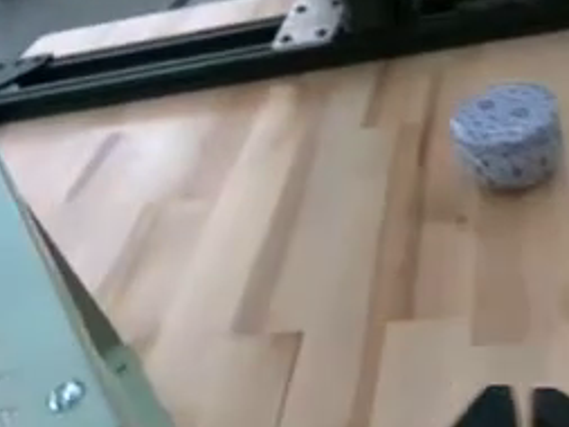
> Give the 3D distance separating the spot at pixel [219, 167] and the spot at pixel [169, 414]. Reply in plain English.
The spot at pixel [219, 167] and the spot at pixel [169, 414] sit about 213 millimeters from each other.
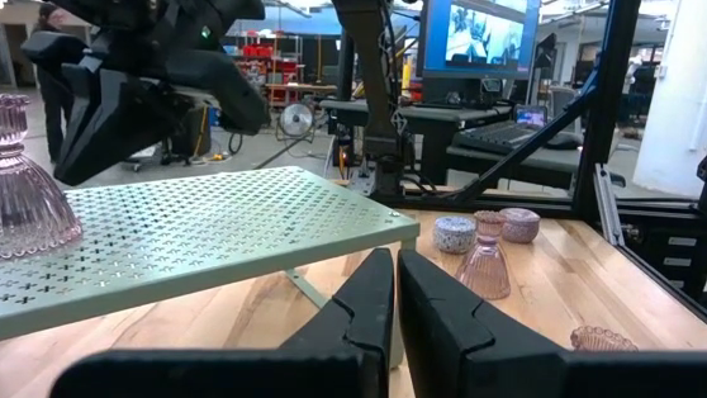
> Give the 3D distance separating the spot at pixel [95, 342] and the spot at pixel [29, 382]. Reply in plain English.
The spot at pixel [95, 342] and the spot at pixel [29, 382] sit about 54 millimeters from each other.
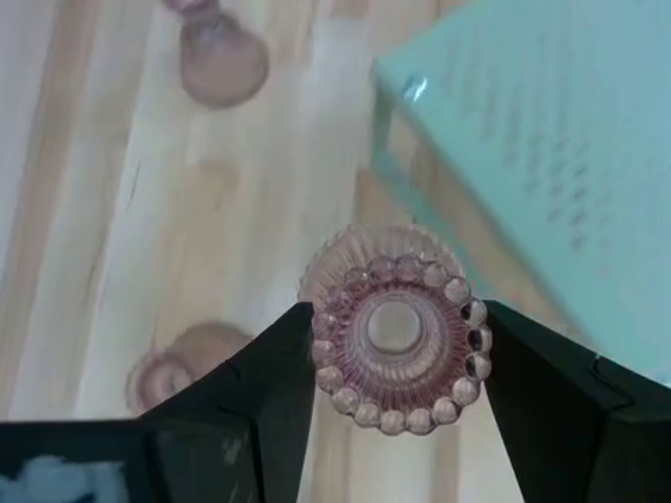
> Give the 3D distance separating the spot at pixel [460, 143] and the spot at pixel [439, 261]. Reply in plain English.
The spot at pixel [460, 143] and the spot at pixel [439, 261] sit about 127 millimeters from each other.
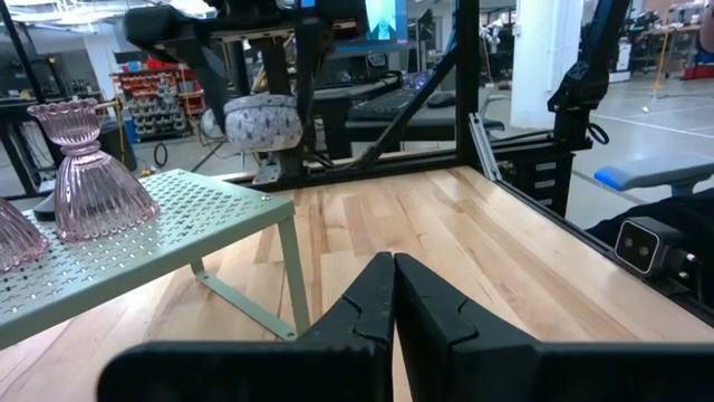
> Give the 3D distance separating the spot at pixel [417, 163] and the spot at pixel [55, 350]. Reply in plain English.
The spot at pixel [417, 163] and the spot at pixel [55, 350] sit about 612 millimeters from each other.
